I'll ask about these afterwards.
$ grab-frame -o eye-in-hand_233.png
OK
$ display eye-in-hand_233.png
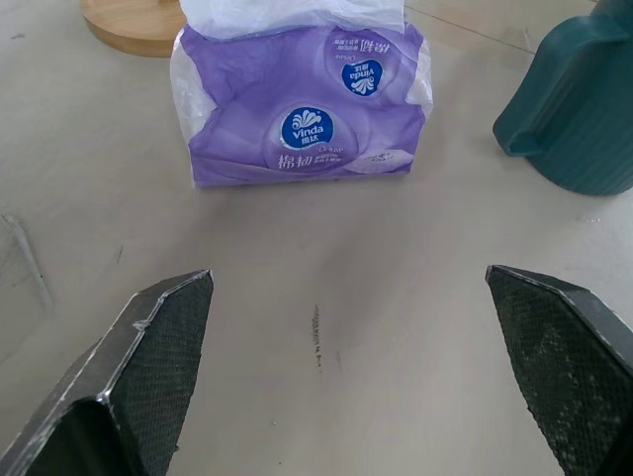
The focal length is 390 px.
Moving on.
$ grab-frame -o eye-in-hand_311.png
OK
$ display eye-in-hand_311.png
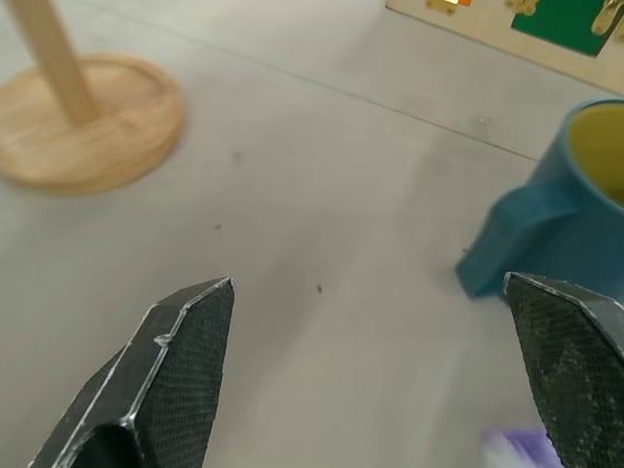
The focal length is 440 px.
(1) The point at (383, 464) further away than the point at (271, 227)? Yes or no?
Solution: no
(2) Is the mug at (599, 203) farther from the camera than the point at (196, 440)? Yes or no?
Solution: yes
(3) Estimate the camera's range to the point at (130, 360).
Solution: 2.6 inches
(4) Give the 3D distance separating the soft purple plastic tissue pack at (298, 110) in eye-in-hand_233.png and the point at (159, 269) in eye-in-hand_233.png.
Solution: 3.9 inches
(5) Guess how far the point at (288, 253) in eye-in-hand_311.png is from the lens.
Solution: 9.7 inches
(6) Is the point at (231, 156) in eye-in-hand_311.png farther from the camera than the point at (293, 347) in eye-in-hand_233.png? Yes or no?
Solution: yes
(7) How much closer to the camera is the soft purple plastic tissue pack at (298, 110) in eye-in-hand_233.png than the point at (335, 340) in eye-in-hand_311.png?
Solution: 1.3 inches
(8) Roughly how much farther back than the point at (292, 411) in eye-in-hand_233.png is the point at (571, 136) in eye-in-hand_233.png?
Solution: 2.2 inches
